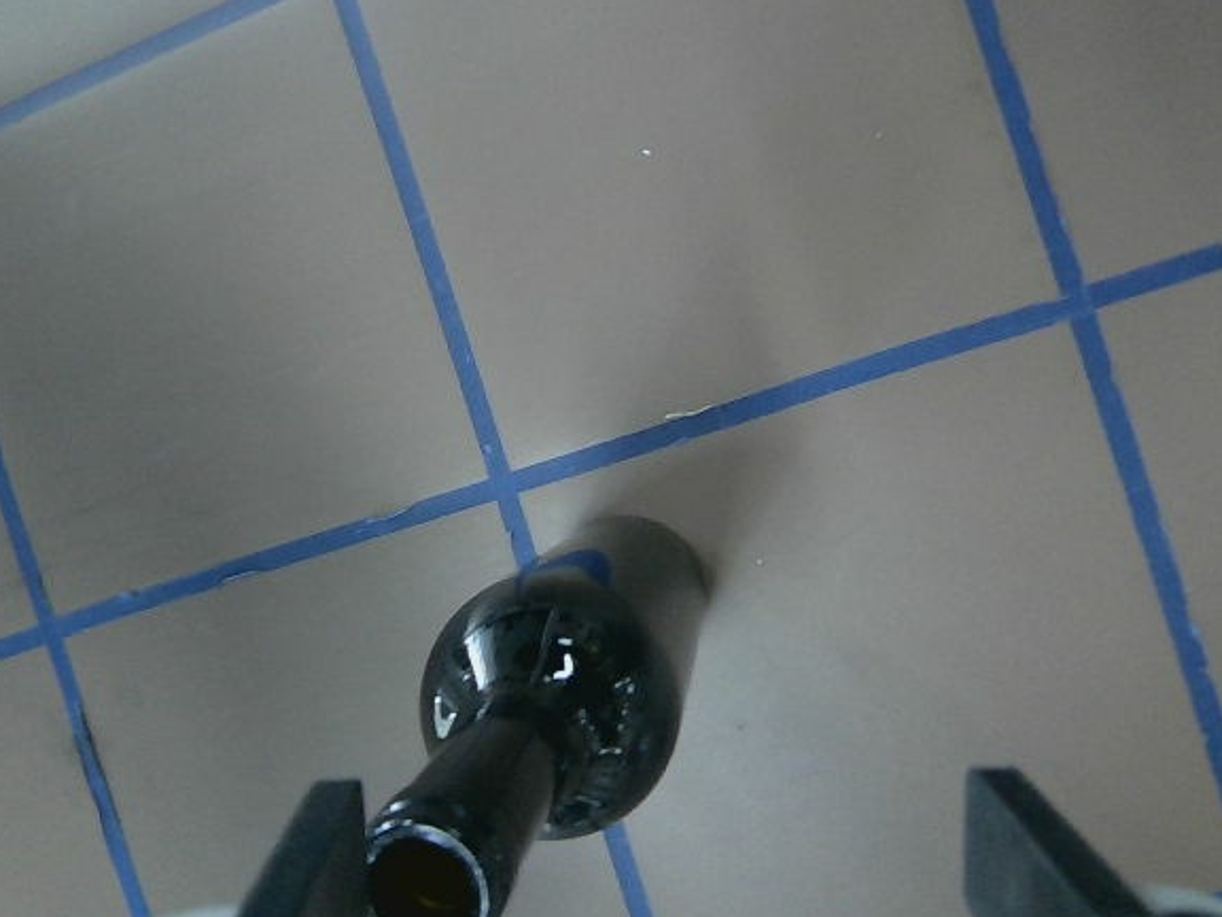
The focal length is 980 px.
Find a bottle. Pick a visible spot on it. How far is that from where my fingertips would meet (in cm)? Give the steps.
Where the fingertips would meet: pixel (660, 795), depth ≈ 16.0 cm
Bottle: pixel (554, 678), depth ≈ 25.2 cm
Forward = object depth - fingertip depth = 25.2 - 16.0 = 9.2 cm
Right of the fingertips ≈ -2.1 cm
Down from the fingertips ≈ 0.5 cm
Straight-line distance = √(forward² + right² + down²) = √(9.2² + (-2.1)² + 0.5²) = 9.4 cm
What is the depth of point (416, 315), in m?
0.427
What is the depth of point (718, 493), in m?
0.406
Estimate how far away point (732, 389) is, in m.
0.402
